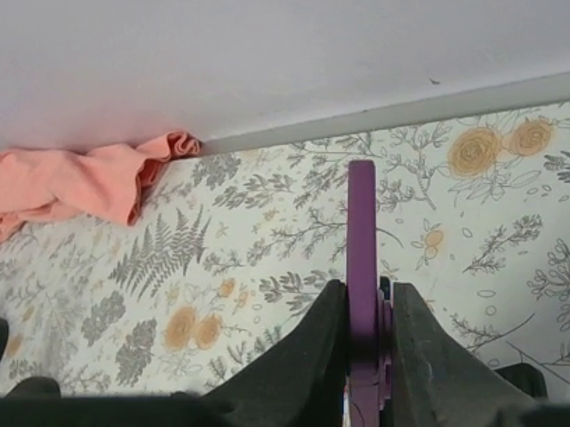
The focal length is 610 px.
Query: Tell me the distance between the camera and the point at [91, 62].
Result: About 614 millimetres
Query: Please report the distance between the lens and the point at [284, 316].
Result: About 446 millimetres
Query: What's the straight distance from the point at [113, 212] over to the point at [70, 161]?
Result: About 130 millimetres
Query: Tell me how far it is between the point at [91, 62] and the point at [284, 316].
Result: About 332 millimetres
